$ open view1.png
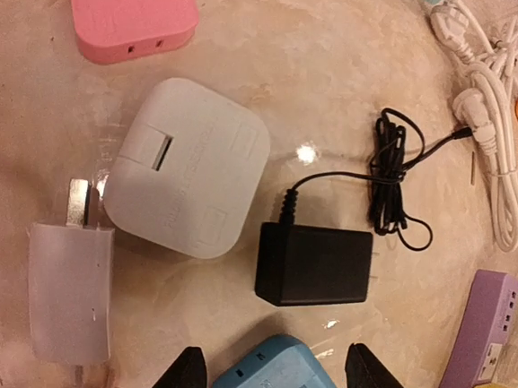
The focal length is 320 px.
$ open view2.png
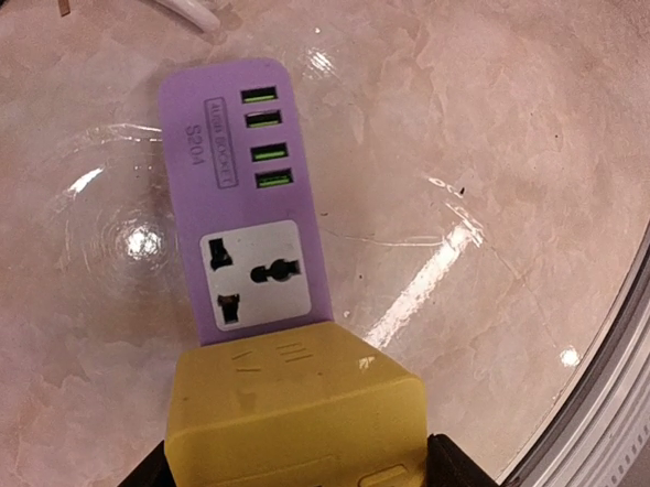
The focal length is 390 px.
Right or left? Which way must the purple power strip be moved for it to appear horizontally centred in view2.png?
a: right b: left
a
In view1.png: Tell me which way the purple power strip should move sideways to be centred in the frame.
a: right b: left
b
